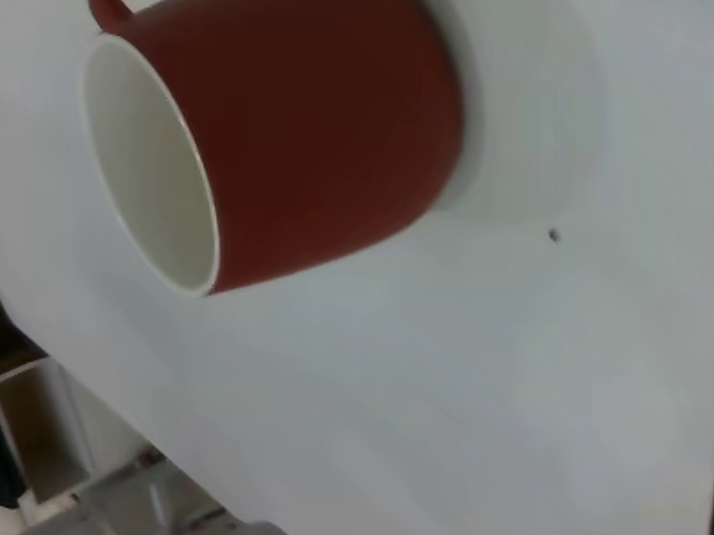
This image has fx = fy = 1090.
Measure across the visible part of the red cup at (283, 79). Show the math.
Actual size ≈ 11.0 cm
Endpoints: (92, 143), (435, 29)
Size in pixels = √((435 - 92)² + (143 - 29)²) = 361 px
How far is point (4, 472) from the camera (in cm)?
327.1
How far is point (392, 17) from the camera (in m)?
0.315
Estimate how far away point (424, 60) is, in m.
0.316
